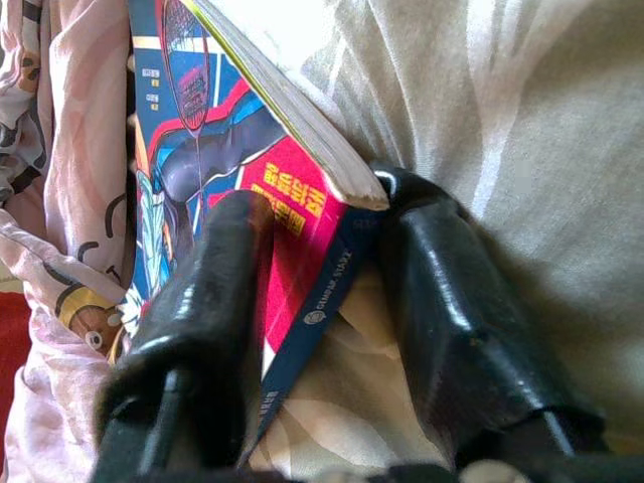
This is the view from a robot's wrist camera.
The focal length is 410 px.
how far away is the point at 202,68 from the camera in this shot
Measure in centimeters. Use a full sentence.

The point at 202,68 appears at a camera distance of 14 centimeters.

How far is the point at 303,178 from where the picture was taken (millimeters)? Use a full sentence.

In camera coordinates, the point at 303,178 has a depth of 91 millimeters.

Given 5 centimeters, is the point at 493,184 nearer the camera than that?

No

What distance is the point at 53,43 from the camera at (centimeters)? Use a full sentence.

From the viewpoint of this photo, the point at 53,43 is 26 centimeters away.

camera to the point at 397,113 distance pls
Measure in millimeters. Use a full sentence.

In camera coordinates, the point at 397,113 has a depth of 89 millimeters.

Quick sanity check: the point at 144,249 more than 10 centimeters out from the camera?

Yes

